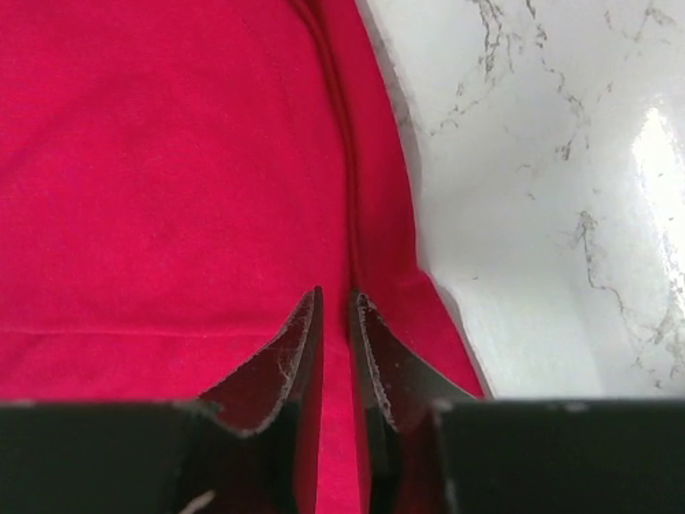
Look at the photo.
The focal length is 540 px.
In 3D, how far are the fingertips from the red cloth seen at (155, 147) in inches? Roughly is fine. 3 inches
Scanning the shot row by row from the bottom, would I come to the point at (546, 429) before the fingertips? yes
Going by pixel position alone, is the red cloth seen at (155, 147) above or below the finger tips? above
